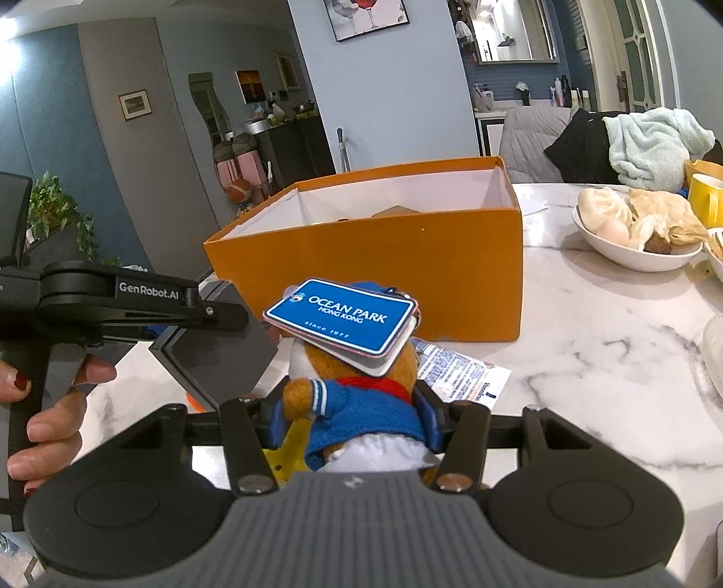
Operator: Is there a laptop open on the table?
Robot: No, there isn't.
Operator: Tell me how far into the scene the printed packet at (461, 376) sits, measured from the camera. Use a full sentence.
Robot: The printed packet at (461, 376) has a depth from the camera of 23.4 centimeters.
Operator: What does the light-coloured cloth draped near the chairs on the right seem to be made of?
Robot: It seems to be made of soft, fluffy fabric, like towelling or fleece.
Operator: What's the z-distance of the blue jacket at (362, 403) from the camera? Use a full sentence.
Robot: From where the picture was taken, the blue jacket at (362, 403) is about 10.7 centimeters away.
Operator: How far does the camera sit from the blue Ocean Park tag at (341, 319)? Use a full sentence.
Robot: From where the picture was taken, the blue Ocean Park tag at (341, 319) is about 12.7 centimeters away.
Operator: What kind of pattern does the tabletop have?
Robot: It is white with grey, marble-like veins.
